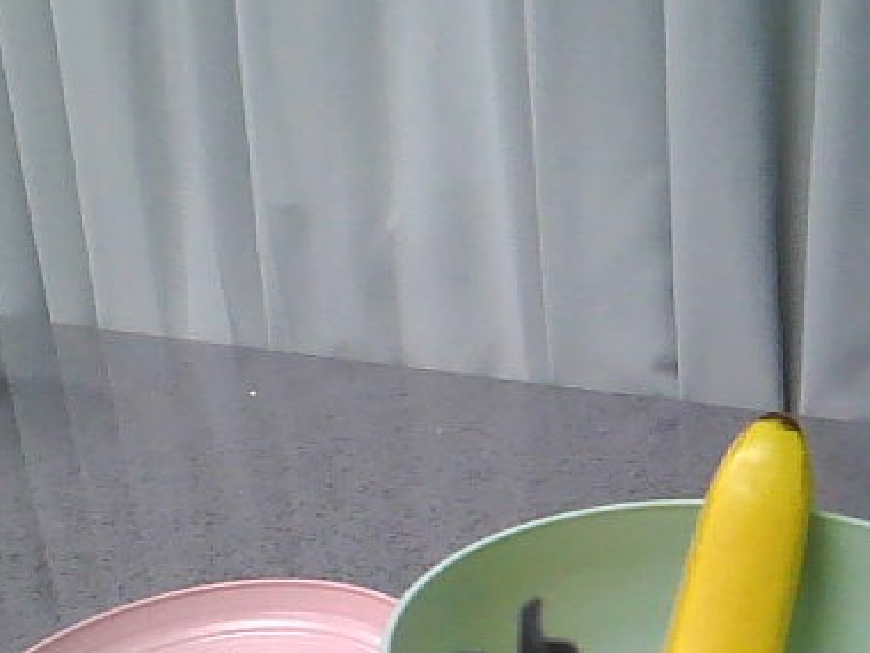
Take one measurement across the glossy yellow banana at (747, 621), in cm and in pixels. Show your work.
True size ≈ 3.9 cm
Edges: (674, 607), (788, 630)
Size in pixels = sqrt((788 - 674)^2 + (630 - 607)^2) = 116 px
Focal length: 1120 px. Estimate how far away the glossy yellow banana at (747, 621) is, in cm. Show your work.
Distance = focal length * true size / size in pixels = 1120 * 3.9 / 116 = 37.7 cm
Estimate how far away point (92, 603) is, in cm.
60.1
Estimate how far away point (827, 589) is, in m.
0.416
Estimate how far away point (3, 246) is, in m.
1.296
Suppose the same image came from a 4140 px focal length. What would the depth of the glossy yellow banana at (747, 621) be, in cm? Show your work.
Distance = focal length * true size / size in pixels = 4140 * 3.9 / 116 = 139.2 cm
